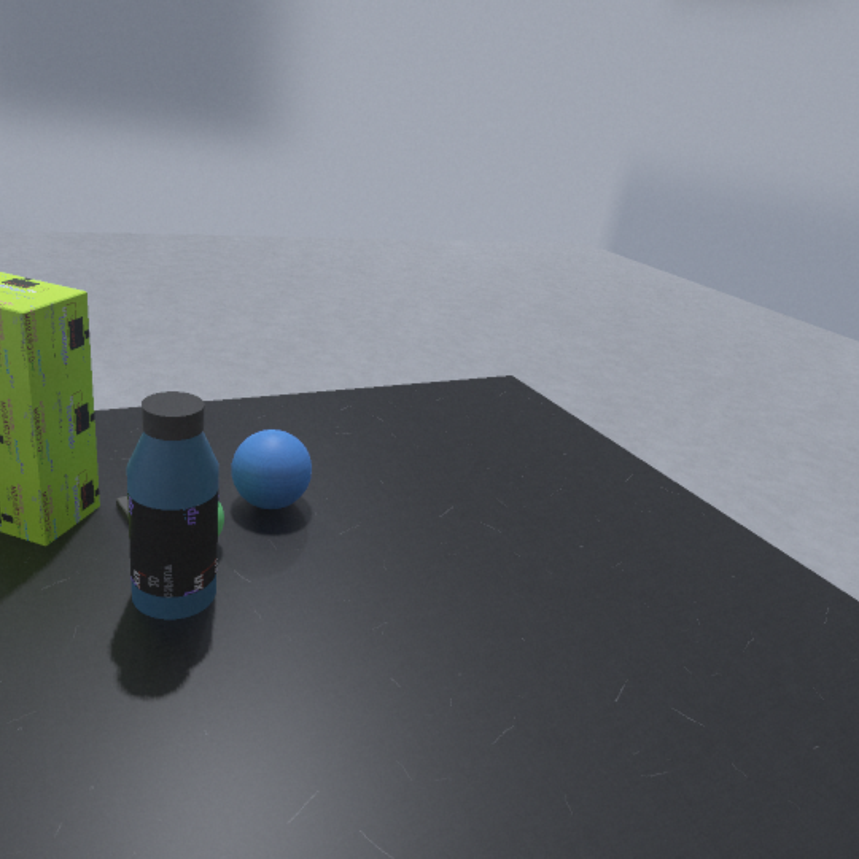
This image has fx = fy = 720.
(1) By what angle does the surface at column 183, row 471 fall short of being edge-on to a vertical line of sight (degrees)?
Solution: 23
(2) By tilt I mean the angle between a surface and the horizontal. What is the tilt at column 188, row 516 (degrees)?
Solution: 90
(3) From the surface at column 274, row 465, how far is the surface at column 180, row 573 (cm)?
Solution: 10.9
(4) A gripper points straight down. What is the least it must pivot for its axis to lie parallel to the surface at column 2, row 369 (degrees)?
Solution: 0
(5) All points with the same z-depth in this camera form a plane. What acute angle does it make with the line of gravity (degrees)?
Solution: 25
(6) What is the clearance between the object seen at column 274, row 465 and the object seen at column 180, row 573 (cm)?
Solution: 6.0
